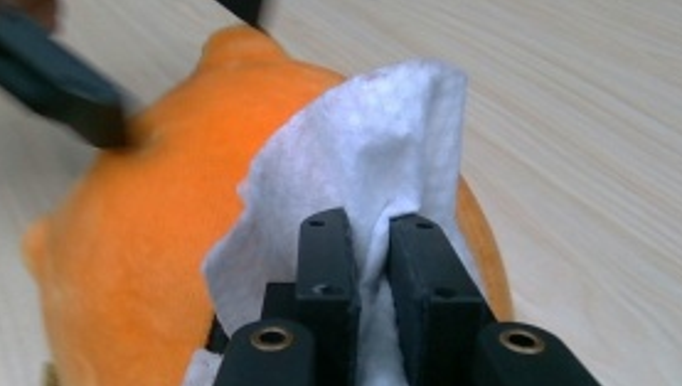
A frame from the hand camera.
Operator: Of the two, the point at x=560, y=82 and the point at x=67, y=15, which one is farther back?
Robot: For the point at x=560, y=82 versus the point at x=67, y=15, the deeper object is the point at x=67, y=15.
Operator: what is distance of the white wipe at x=370, y=151 to the camera
[metres]
Robot: The distance between the lens and the white wipe at x=370, y=151 is 0.105 m.
Operator: For my depth test, please say which of the point at x=363, y=340 and the point at x=70, y=347 is the farther object.
Robot: Given the point at x=363, y=340 and the point at x=70, y=347, the farther one from the lens is the point at x=70, y=347.
Operator: Let me know the depth of the point at x=358, y=303. [metres]
Robot: From where the picture was taken, the point at x=358, y=303 is about 0.079 m away.
Operator: Find the distance between the point at x=651, y=242 and the camera. [metres]
Robot: The point at x=651, y=242 lies at roughly 0.229 m from the camera.
Operator: Depth reading at the point at x=18, y=60 in metres?
Robot: Along the camera's viewing axis, the point at x=18, y=60 is 0.129 m out.
Operator: What is the direct line distance between the point at x=560, y=82 and the white wipe at x=370, y=151 in metres?
Robot: The distance of the point at x=560, y=82 from the white wipe at x=370, y=151 is about 0.241 m.
